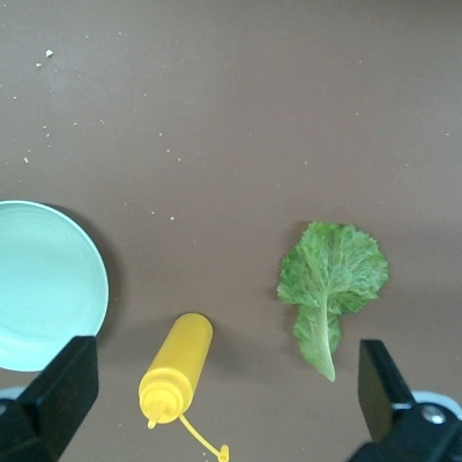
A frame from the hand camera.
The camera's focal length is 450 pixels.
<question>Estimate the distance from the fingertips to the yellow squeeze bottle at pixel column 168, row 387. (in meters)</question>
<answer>Approximately 0.245 m</answer>
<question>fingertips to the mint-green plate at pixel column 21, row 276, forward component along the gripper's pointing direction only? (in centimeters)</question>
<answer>Approximately 35.0 cm</answer>
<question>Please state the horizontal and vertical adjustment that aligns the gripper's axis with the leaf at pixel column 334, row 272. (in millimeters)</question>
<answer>94 mm to the right, 72 mm down</answer>
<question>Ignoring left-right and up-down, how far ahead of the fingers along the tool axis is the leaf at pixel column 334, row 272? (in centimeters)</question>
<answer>Approximately 32.3 cm</answer>
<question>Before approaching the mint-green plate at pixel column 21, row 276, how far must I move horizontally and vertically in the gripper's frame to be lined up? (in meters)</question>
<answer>0.267 m to the left, 0.086 m down</answer>
